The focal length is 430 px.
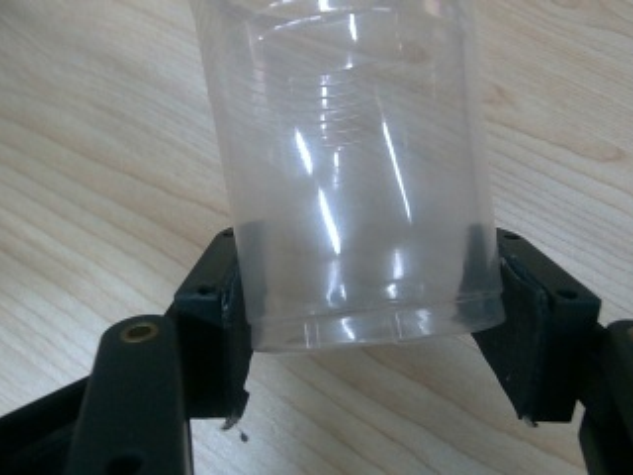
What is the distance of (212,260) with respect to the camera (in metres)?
0.09

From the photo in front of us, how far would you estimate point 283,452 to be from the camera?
138mm

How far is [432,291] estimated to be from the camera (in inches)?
3.03

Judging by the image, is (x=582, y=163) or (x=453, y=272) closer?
(x=453, y=272)

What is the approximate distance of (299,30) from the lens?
0.247 ft

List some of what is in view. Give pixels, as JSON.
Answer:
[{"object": "clear plastic cup", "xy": [353, 169]}]

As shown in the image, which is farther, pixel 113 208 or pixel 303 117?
pixel 113 208

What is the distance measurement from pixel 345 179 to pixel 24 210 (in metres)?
0.14

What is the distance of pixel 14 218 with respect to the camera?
6.16 inches

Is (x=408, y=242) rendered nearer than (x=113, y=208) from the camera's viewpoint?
Yes

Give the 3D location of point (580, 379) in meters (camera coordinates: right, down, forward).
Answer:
(0.045, 0.024, 0.073)

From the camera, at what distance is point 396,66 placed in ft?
0.25

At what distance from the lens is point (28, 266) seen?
0.500 ft

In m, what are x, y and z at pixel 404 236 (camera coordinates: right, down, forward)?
(0.016, 0.000, 0.076)

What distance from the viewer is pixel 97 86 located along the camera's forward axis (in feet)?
0.56

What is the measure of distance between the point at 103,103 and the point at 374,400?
15.0cm

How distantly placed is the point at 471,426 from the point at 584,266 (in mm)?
70
